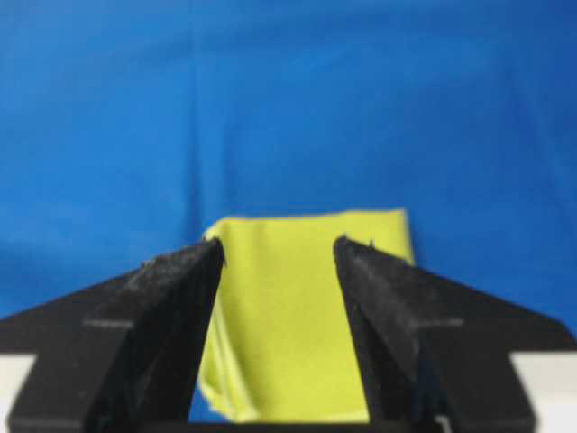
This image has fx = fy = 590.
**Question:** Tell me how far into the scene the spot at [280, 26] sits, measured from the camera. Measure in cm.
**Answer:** 53.8 centimetres

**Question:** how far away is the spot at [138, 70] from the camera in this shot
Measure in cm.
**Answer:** 51.3 centimetres

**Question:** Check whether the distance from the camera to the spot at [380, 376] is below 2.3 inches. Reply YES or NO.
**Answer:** NO

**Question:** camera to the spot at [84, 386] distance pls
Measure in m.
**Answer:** 0.077 metres

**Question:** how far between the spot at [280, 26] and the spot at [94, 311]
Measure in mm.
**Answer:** 489 millimetres

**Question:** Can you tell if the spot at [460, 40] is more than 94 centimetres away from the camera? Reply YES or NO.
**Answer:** NO

